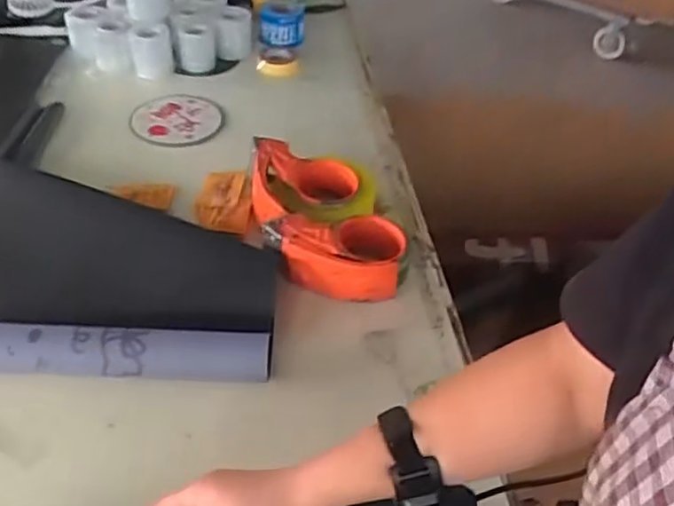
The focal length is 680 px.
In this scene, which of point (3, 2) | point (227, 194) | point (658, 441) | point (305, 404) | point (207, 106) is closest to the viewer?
point (658, 441)

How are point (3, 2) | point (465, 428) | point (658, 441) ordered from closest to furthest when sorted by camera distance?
point (658, 441)
point (465, 428)
point (3, 2)

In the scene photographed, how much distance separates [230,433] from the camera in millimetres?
627

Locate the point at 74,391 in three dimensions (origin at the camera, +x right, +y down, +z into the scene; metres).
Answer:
(-0.248, 0.131, 0.640)

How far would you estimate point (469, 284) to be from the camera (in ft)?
4.985

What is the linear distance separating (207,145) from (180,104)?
0.110 metres

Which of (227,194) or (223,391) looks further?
(227,194)

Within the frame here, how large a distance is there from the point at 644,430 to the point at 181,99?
3.026ft

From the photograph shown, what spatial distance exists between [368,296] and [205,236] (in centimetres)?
19.6

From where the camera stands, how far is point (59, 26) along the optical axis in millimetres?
1187

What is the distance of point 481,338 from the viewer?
1.515m

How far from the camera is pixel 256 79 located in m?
1.139

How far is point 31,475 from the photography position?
1.959ft

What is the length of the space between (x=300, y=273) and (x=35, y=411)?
29.8 centimetres

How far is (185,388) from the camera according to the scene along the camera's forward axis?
0.649 meters

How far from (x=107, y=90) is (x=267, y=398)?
71.6 cm

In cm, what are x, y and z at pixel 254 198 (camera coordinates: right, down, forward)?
(-10.5, -6.9, 85.8)

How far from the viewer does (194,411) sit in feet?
2.080

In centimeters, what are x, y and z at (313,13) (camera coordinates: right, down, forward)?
(-4.7, -48.3, 136.4)

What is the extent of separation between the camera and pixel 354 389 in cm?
65.9

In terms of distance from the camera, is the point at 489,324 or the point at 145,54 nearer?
the point at 145,54

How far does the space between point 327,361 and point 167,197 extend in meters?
0.327
